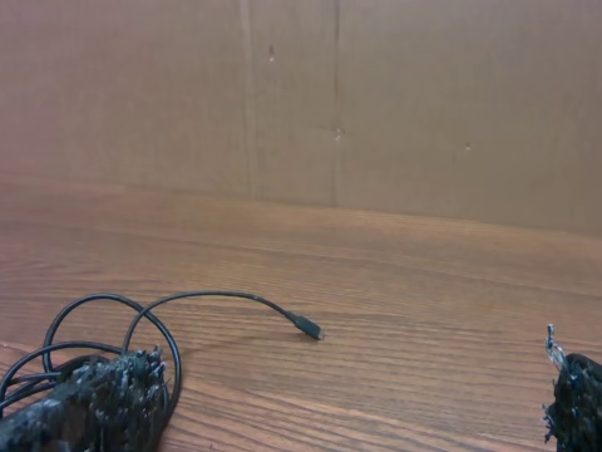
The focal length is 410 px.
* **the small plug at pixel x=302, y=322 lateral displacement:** 5.7 centimeters to the left
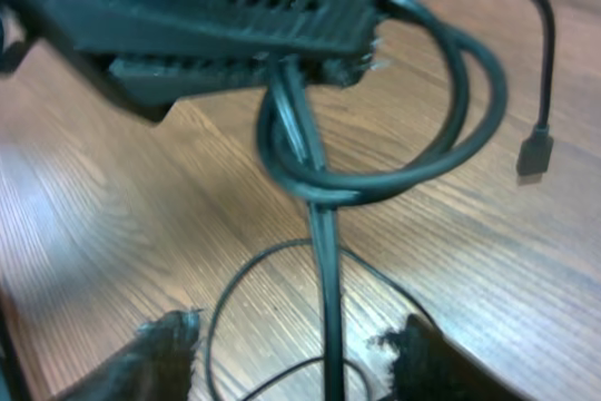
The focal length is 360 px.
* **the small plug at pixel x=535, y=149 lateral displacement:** 22.4 centimeters to the right
